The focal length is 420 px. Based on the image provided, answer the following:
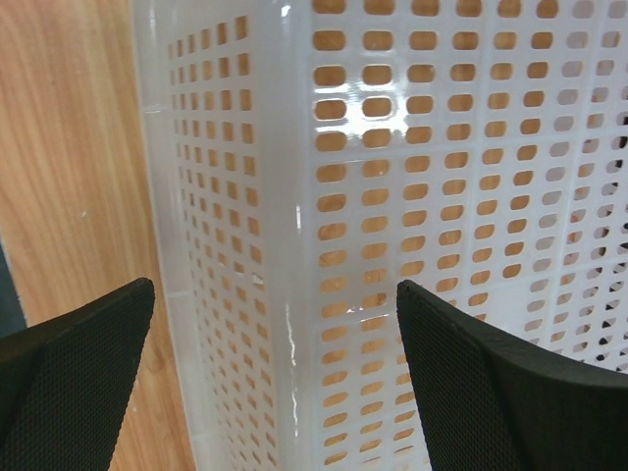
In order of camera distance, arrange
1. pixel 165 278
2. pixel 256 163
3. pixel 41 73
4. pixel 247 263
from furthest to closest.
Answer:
pixel 165 278, pixel 41 73, pixel 247 263, pixel 256 163

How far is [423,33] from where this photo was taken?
12.8 cm

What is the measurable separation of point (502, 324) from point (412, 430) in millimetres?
58

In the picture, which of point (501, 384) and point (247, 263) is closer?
point (501, 384)

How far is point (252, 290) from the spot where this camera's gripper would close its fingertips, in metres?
0.01

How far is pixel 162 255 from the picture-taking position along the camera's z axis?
219mm

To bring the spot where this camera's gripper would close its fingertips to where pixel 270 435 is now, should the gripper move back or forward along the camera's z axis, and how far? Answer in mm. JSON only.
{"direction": "forward", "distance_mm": 25}

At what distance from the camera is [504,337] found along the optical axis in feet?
0.31

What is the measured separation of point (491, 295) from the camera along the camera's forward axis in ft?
0.56

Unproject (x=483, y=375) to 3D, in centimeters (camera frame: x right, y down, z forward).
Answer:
(3.3, 2.7, 8.4)

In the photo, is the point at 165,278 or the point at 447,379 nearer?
the point at 447,379

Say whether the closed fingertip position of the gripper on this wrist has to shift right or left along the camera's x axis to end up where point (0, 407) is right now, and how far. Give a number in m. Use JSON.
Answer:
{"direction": "left", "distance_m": 0.039}

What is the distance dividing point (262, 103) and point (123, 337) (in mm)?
79

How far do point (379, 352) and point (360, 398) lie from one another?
20mm

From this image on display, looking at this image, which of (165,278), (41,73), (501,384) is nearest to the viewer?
(501,384)

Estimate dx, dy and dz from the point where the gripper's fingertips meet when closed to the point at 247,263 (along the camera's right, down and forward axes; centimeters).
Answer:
(-1.0, -0.8, 0.6)

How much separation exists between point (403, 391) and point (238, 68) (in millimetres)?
135

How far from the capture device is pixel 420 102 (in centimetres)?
13.5

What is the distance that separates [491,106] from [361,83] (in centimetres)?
5.0

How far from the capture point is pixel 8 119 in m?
0.18

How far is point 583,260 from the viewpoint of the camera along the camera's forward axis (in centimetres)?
18.6

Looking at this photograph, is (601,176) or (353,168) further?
(601,176)

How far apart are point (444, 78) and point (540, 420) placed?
105 mm

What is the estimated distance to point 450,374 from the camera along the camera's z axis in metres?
0.10

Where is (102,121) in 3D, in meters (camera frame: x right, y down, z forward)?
(-0.099, -0.054, 0.191)

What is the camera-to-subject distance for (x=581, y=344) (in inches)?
8.05

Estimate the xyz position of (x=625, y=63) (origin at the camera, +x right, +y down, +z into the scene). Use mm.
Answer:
(115, -64, 162)
